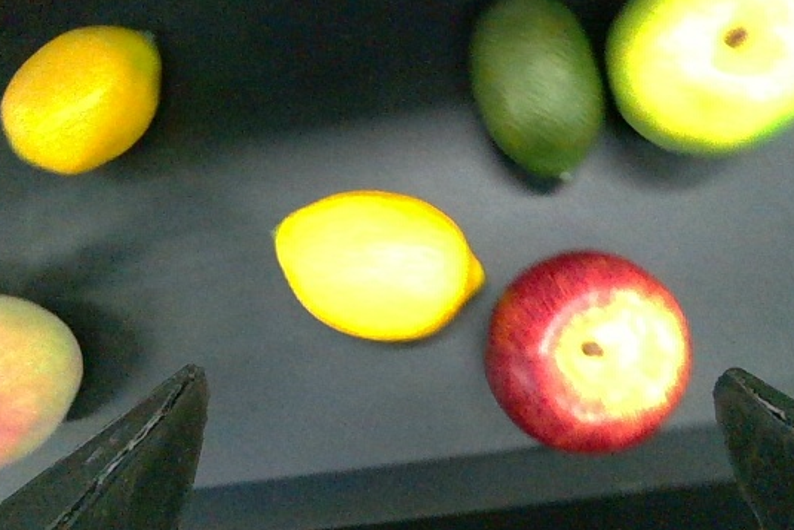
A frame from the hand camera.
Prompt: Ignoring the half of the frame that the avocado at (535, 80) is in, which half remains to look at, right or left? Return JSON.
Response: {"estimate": "left"}

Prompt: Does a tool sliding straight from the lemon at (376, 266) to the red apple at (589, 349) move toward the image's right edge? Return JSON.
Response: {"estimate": "yes"}

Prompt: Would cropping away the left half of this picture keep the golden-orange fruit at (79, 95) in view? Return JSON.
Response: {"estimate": "no"}

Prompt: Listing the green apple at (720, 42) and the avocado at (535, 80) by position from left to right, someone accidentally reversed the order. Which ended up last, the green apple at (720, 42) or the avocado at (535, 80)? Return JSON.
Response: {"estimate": "the avocado"}

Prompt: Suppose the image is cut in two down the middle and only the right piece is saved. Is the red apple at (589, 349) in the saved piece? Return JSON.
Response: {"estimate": "yes"}

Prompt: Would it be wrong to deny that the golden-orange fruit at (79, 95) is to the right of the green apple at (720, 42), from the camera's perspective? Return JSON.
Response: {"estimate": "no"}

